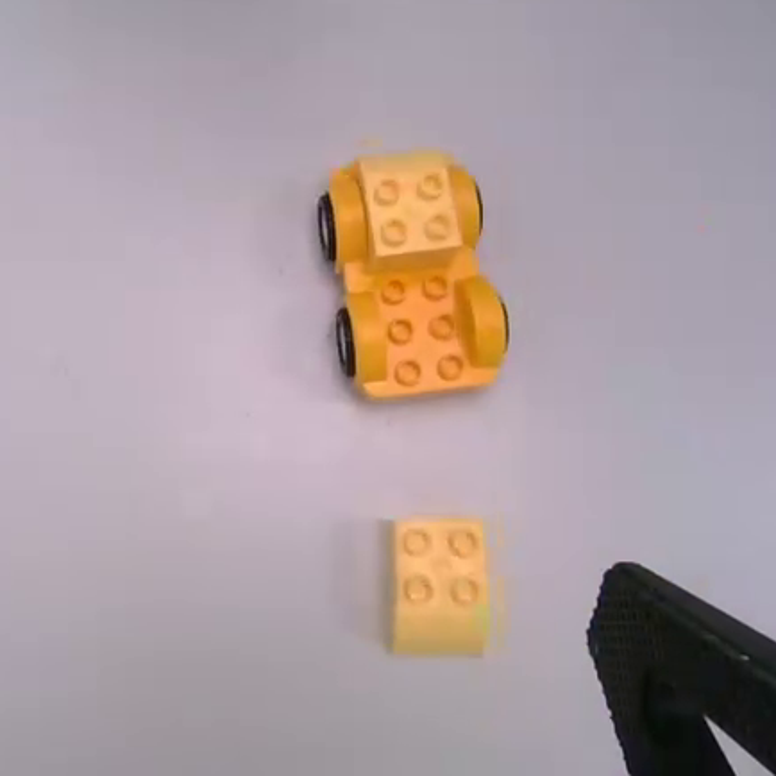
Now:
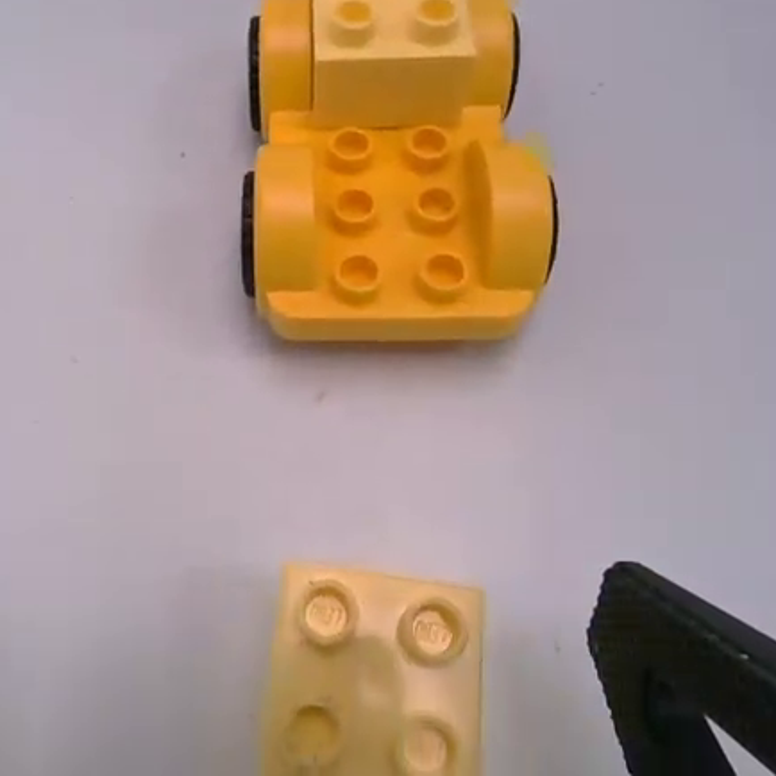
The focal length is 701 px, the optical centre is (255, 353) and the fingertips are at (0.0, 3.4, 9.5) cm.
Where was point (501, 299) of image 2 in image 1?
[482, 374]
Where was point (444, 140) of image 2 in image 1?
[445, 282]
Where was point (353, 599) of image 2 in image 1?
[428, 535]
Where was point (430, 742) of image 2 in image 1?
[467, 587]
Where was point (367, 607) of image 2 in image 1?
[435, 537]
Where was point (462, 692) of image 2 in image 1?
[479, 565]
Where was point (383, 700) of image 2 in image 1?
[446, 573]
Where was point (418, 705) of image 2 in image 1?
[461, 573]
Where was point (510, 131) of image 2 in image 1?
[479, 256]
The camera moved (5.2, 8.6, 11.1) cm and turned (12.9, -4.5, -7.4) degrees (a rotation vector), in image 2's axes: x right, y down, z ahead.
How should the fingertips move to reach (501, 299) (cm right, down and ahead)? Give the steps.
In image 1: (482, 374)
Lens distortion: small
Without the rotation = (482, 374) rotated by (-12.9, 4.5, 7.4) degrees = (539, 574)
Parallax in y = 574 - 299 = 275 px
Pixels from centre = 574 - 353 = 221 px
Depth = (focal length * move down - pixels from centre * move ahead) / parallax = (701 * 8.6 - 221 * 11.1) / 275 = (6028.6 - 2453.1) / 275 = 3575.5 / 275 = 13.0 cm
Right of the camera = (x - centre x) * depth / focal length = (501 - 255) * 13.0 / 701 = 4.6 cm
Down from the camera = (y - centre y) * depth / focal length = (299 - 353) * 13.0 / 701 = -1.0 cm
Offset = (right, down, depth) - fingertips = (4.6, -1.0, 13.0) - (0.0, 3.4, 9.5) = (4.6, -4.4, 3.5) cm
Between the fingers? no
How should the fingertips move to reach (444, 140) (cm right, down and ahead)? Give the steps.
In image 1: (445, 282)
Lens distortion: small
Without the rotation = (445, 282) rotated by (-12.9, 4.5, 7.4) degrees = (505, 470)
Parallax in y = 470 - 140 = 330 px
Pixels from centre = 470 - 353 = 117 px
Depth = (focal length * move down - pixels from centre * move ahead) / parallax = (701 * 8.6 - 117 * 11.1) / 330 = (6028.6 - 1298.7) / 330 = 4729.9 / 330 = 14.3 cm
Right of the camera = (x - centre x) * depth / focal length = (444 - 255) * 14.3 / 701 = 3.9 cm
Down from the camera = (y - centre y) * depth / focal length = (140 - 353) * 14.3 / 701 = -4.3 cm
Offset = (right, down, depth) - fingertips = (3.9, -4.3, 14.3) - (0.0, 3.4, 9.5) = (3.9, -7.7, 4.8) cm
Between the fingers? no
